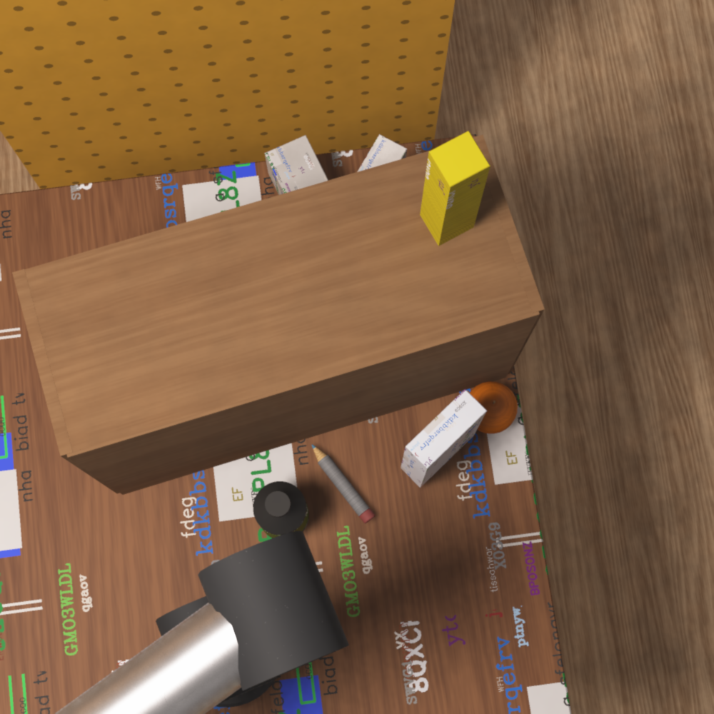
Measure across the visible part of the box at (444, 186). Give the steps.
Actual size ≈ 6.0 cm
Endpoints: (424, 184), (482, 192)
Size in the image = sqrt((482 - 424)^2 + (192 - 184)^2) = 59 px
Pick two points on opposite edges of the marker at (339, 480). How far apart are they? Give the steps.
Actual size ≈ 12.1 cm
Endpoints: (312, 445), (370, 519)
Size in the image = sqrt((370 - 312)^2 + (519 - 445)^2) = 94 px
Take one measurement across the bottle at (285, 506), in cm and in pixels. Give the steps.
Actual size ≈ 6.3 cm
Endpoints: (253, 514), (305, 502)
Size in the image = sqrt((305 - 253)^2 + (514 - 502)^2) = 53 px
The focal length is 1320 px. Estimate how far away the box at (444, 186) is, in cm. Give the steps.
Distance from the camera = focal length * actual size / size in the image = 1320 * 6.0 / 59 = 134.2 cm
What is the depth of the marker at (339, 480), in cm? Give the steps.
Distance from the camera = focal length * actual size / size in the image = 1320 * 12.1 / 94 = 169.9 cm
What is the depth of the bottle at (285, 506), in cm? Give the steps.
Distance from the camera = focal length * actual size / size in the image = 1320 * 6.3 / 53 = 156.9 cm
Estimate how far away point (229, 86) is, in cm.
209.4
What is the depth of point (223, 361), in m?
1.393
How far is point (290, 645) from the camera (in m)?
1.153
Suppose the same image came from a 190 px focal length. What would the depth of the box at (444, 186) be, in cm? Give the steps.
Distance from the camera = focal length * actual size / size in the image = 190 * 6.0 / 59 = 19.3 cm
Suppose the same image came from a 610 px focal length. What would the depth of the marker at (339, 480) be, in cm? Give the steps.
Distance from the camera = focal length * actual size / size in the image = 610 * 12.1 / 94 = 78.5 cm
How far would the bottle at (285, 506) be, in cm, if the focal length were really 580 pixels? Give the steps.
Distance from the camera = focal length * actual size / size in the image = 580 * 6.3 / 53 = 68.9 cm
